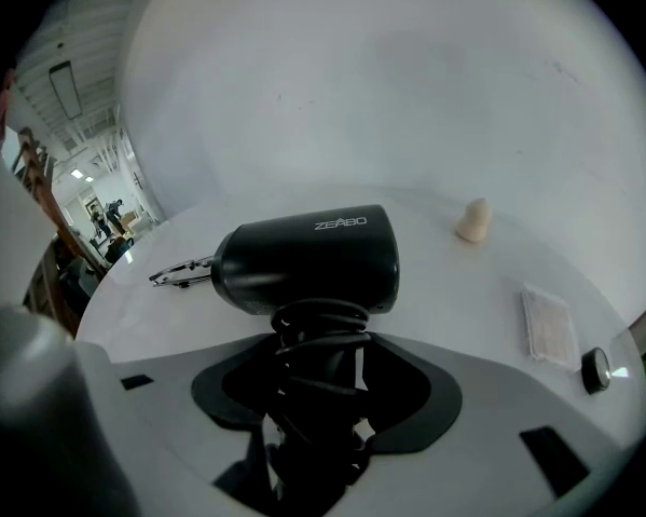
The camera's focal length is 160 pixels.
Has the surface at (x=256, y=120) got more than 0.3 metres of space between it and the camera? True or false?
true

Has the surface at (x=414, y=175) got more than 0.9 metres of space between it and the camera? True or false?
false

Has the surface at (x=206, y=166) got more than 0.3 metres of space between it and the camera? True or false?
true

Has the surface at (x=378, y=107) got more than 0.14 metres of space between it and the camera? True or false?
true

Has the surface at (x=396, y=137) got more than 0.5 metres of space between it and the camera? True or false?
false

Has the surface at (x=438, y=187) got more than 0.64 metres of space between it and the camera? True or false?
false

